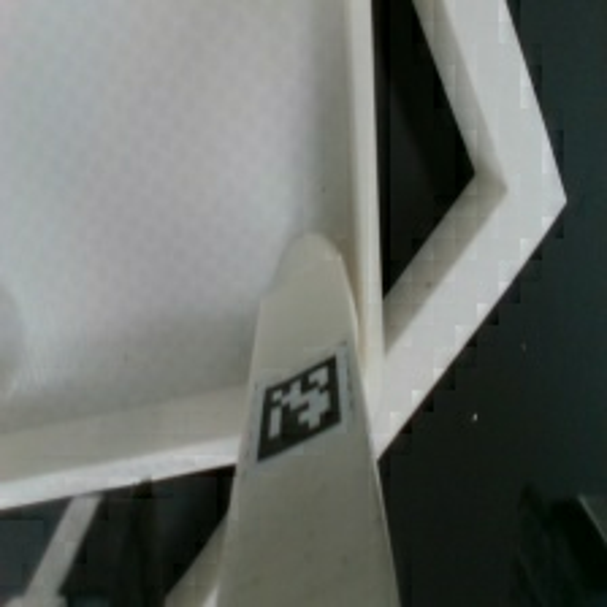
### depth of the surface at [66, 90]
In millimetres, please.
178 mm.

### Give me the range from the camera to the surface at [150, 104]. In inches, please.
7.2 in.

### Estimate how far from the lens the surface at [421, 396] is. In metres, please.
0.189 m.

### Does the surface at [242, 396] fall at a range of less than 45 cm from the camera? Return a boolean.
True

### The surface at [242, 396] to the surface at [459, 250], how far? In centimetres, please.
10.4 cm.

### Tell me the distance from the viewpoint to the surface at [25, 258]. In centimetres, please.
18.6 cm.

